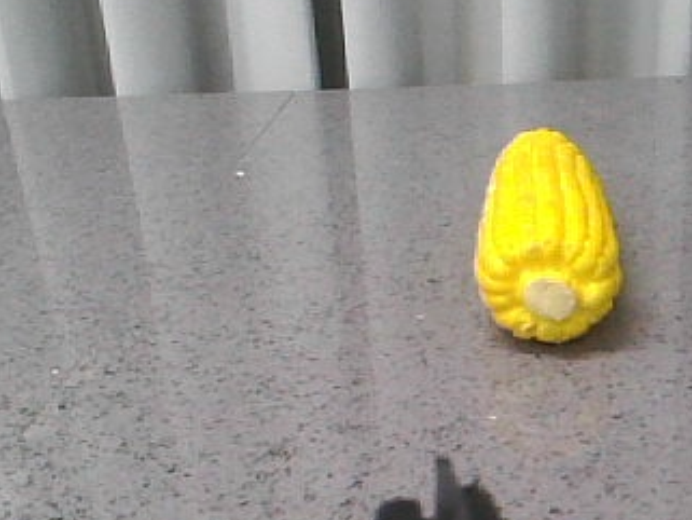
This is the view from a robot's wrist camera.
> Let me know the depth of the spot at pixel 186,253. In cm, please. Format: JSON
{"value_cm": 48.0}
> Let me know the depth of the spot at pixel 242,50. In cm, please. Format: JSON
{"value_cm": 78.8}
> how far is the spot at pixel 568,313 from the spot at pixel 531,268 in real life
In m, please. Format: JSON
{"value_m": 0.019}
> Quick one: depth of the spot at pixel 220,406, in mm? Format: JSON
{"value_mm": 347}
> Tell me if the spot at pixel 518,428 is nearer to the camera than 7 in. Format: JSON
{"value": false}
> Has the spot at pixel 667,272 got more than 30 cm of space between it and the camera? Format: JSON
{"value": true}
